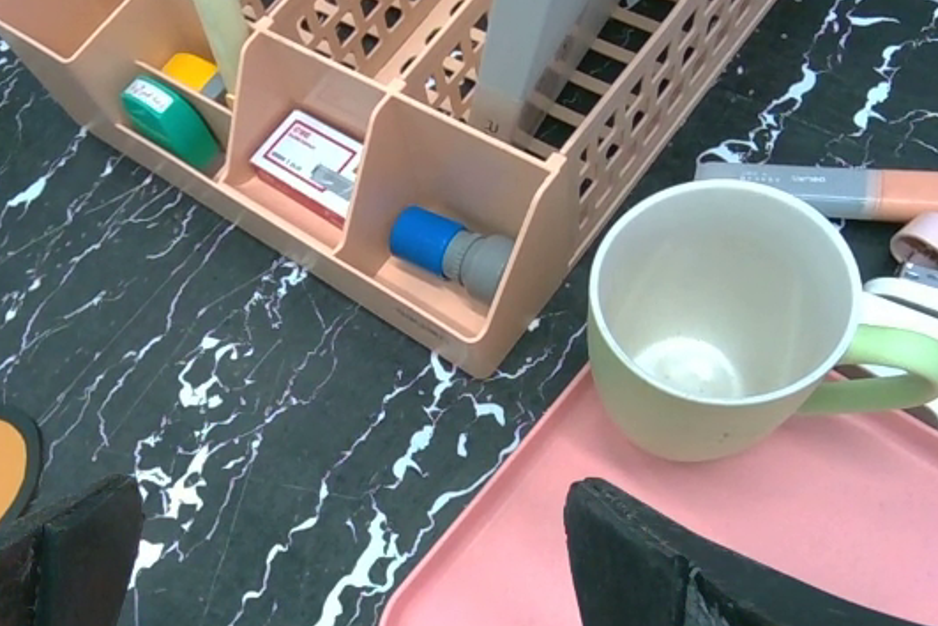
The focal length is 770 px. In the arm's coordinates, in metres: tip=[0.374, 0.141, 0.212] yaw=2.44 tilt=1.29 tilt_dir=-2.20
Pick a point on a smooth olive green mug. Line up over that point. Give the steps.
Smooth olive green mug: at (726, 324)
Going straight down, the gripper lands at: (471, 622)
Error right in the picture ≈ 0.116 m
Error up in the picture ≈ 0.111 m
Picture right, in the arm's axes = (cos(yaw), sin(yaw)) = (cos(2.44), sin(2.44)) = (-0.764, 0.645)
Picture up, in the arm's axes = (-sin(yaw), cos(yaw)) = (-0.645, -0.764)
Move = error right × picture right + error up × picture up = 0.116 × (-0.764, 0.645) + 0.111 × (-0.645, -0.764) = (-0.160, -0.010) m
New position = tip + move = (0.374, 0.141) + (-0.160, -0.010) = (0.214, 0.131) m
Distance to move = √((-0.160)² + (-0.010)²) = 0.160 m
Lined up already (within 0.02 m)? 0.160 ≥ 0.02, so no
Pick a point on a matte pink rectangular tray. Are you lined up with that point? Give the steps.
Matte pink rectangular tray: at (862, 504)
Going straight down, the gripper lands at: (471, 622)
Error right in the picture ≈ 0.161 m
Error up in the picture ≈ 0.039 m
Picture right, in the arm's axes = (cos(yaw), sin(yaw)) = (cos(2.44), sin(2.44)) = (-0.764, 0.645)
Picture up, in the arm's axes = (-sin(yaw), cos(yaw)) = (-0.645, -0.764)
Move = error right × picture right + error up × picture up = 0.161 × (-0.764, 0.645) + 0.039 × (-0.645, -0.764) = (-0.148, 0.074) m
New position = tip + move = (0.374, 0.141) + (-0.148, 0.074) = (0.226, 0.215) m
Distance to move = √((-0.148)² + 0.074²) = 0.165 m
Lined up (within 0.02 m)? 0.165 ≥ 0.02, so no
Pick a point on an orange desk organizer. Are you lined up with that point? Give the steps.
Orange desk organizer: at (368, 36)
Going straight down, the gripper lands at: (471, 622)
Error right in the picture ≈ -0.040 m
Error up in the picture ≈ 0.323 m
Picture right, in the arm's axes = (cos(yaw), sin(yaw)) = (cos(2.44), sin(2.44)) = (-0.764, 0.645)
Picture up, in the arm's axes = (-sin(yaw), cos(yaw)) = (-0.645, -0.764)
Move = error right × picture right + error up × picture up = -0.040 × (-0.764, 0.645) + 0.323 × (-0.645, -0.764) = (-0.178, -0.273) m
New position = tip + move = (0.374, 0.141) + (-0.178, -0.273) = (0.196, -0.132) m
Distance to move = √((-0.178)² + (-0.273)²) = 0.326 m
Lined up (within 0.02 m)? 0.326 ≥ 0.02, so no
